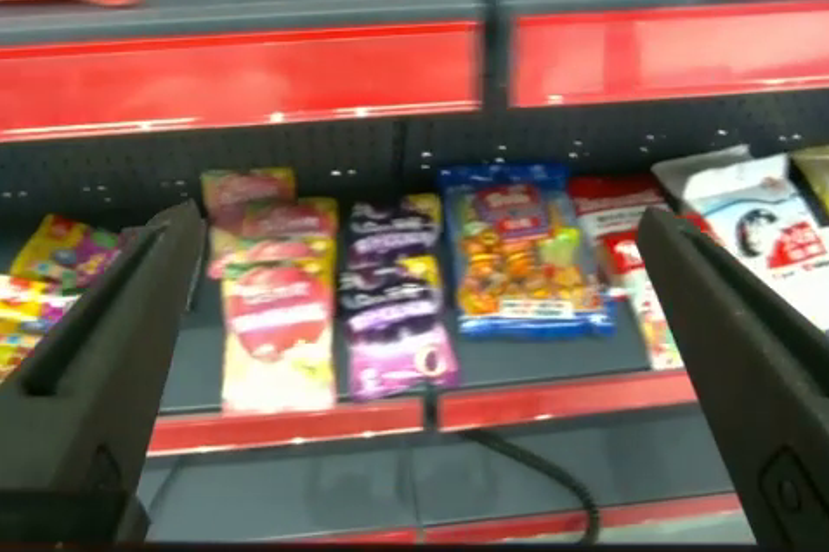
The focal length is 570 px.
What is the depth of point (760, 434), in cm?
8.9
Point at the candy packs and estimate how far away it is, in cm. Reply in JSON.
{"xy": [399, 290], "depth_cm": 63.5}
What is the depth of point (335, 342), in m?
0.607
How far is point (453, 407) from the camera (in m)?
0.586
